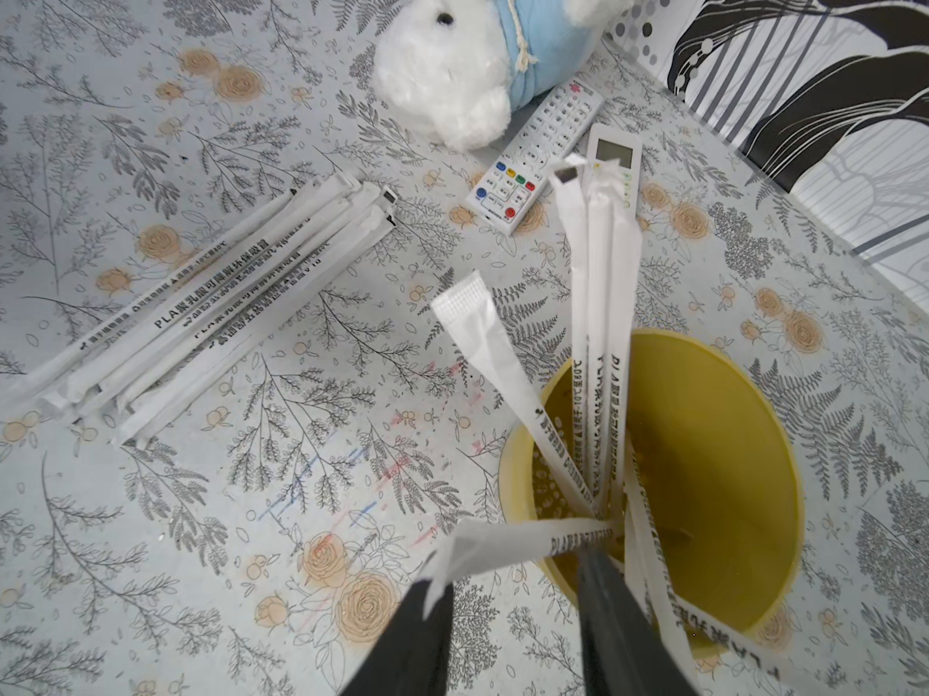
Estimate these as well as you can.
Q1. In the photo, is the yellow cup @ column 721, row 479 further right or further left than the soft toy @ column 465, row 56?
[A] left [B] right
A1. B

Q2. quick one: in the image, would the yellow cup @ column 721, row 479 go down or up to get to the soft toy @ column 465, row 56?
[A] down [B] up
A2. B

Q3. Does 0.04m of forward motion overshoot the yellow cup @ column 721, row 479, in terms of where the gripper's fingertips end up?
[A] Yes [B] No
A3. B

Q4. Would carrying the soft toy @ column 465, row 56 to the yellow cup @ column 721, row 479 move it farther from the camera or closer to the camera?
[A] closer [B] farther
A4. A

